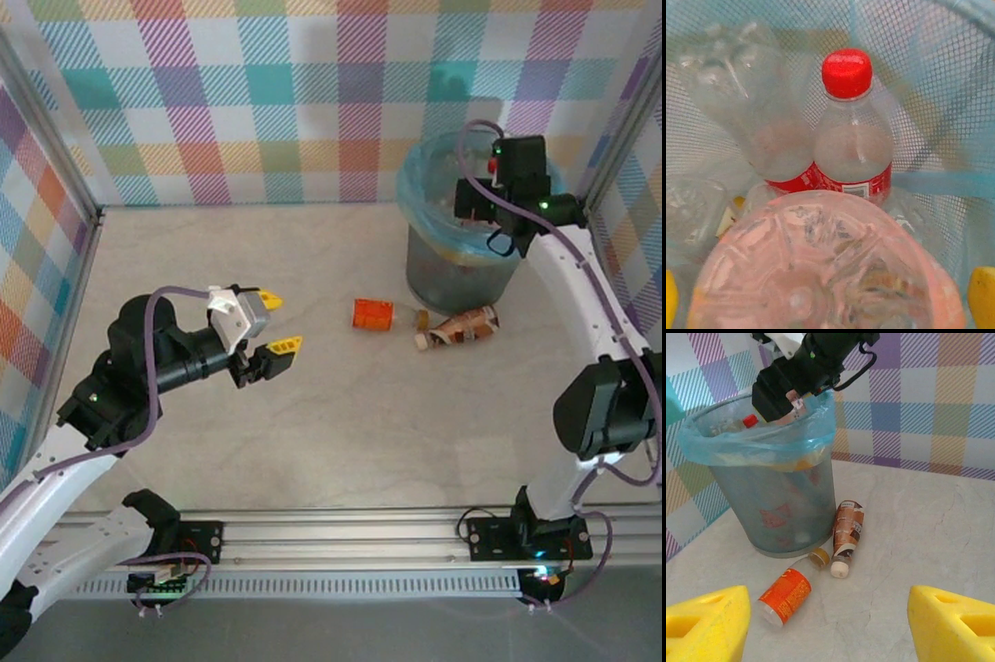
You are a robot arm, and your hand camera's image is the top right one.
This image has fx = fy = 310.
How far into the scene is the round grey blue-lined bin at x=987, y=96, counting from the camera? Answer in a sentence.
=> From where the picture was taken, the round grey blue-lined bin at x=987, y=96 is about 15.1 cm away.
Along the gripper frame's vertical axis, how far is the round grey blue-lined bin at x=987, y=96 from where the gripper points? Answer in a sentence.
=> On the wrist cam picture, the round grey blue-lined bin at x=987, y=96 is away from where the fingers aim, vertically, by 3.7 cm up.
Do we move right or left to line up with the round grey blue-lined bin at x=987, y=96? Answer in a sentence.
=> To line up with the round grey blue-lined bin at x=987, y=96, the gripper must shift right.
